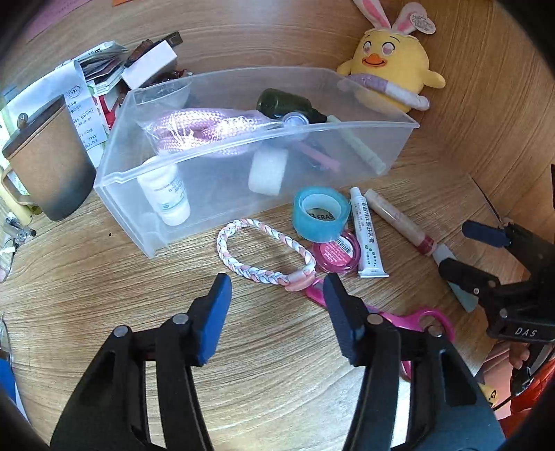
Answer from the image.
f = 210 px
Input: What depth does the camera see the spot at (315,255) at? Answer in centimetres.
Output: 14.1 cm
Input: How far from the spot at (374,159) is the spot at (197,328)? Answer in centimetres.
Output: 19.0 cm
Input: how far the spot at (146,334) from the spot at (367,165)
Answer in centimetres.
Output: 20.7 cm
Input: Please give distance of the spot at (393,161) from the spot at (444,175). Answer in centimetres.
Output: 13.5 cm
